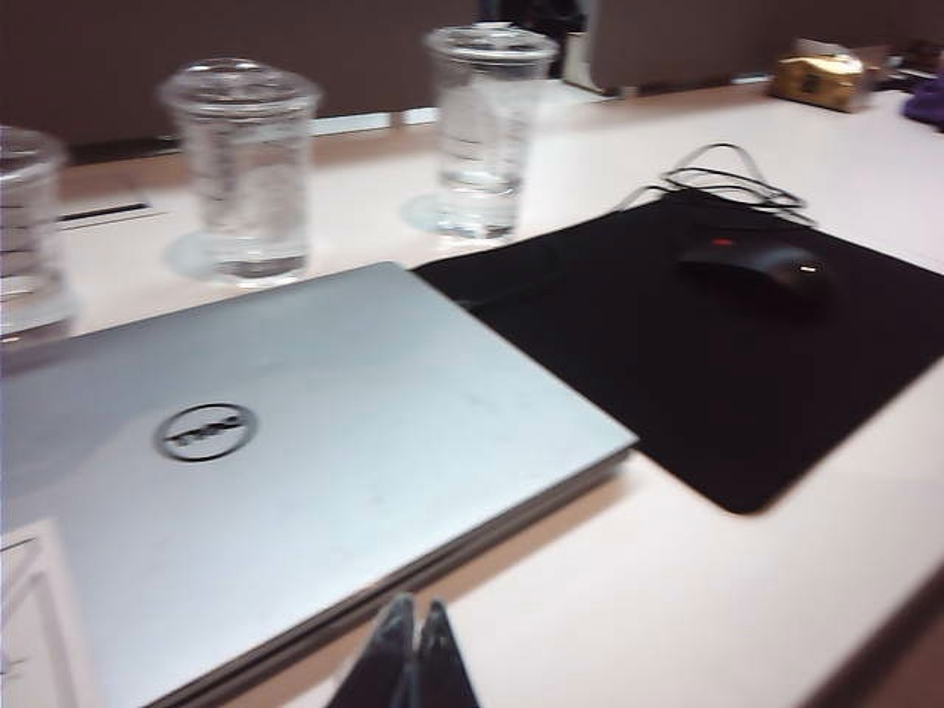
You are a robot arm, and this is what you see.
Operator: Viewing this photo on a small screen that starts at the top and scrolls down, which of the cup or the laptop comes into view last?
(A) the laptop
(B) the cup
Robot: A
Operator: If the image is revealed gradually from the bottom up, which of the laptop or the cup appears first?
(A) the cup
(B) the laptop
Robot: B
